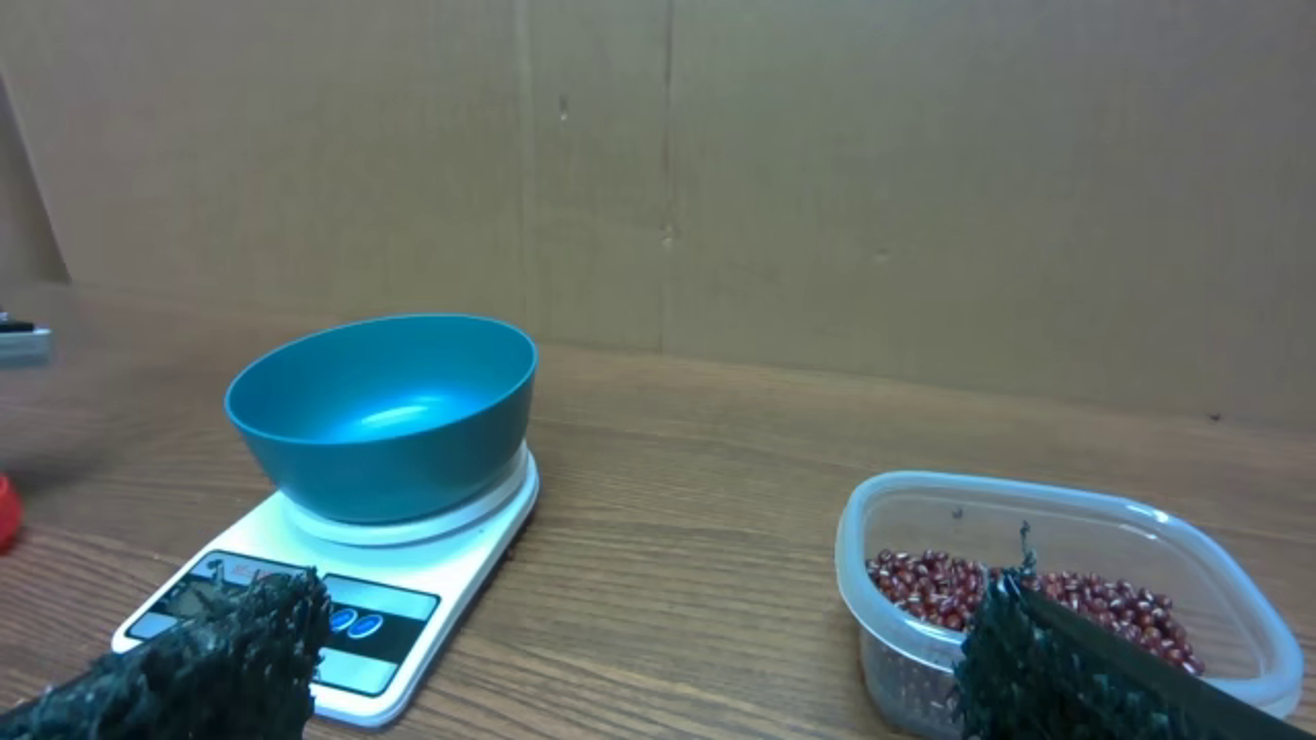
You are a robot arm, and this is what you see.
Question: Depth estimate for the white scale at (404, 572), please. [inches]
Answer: 13.5 in

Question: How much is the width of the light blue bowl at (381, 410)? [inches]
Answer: 5.5 in

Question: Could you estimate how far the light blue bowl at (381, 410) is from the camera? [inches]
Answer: 17.6 in

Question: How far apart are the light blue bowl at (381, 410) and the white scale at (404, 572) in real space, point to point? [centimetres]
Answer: 14.1 cm

